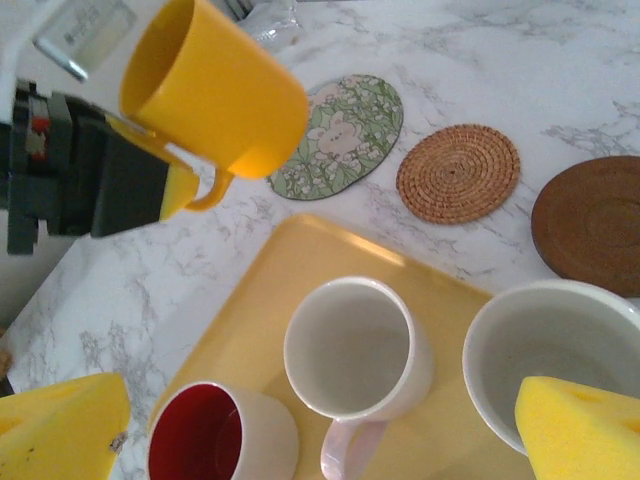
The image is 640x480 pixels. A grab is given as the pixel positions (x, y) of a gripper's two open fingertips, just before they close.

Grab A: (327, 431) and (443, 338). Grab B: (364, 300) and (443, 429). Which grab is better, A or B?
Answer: A

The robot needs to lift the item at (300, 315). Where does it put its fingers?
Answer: [[364, 426], [422, 322]]

